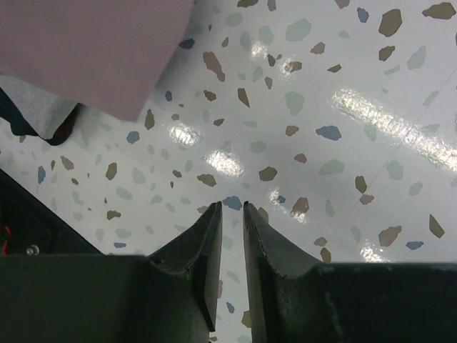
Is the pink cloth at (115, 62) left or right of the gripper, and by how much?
About 8.8 centimeters left.

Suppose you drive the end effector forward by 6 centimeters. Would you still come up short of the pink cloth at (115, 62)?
Yes

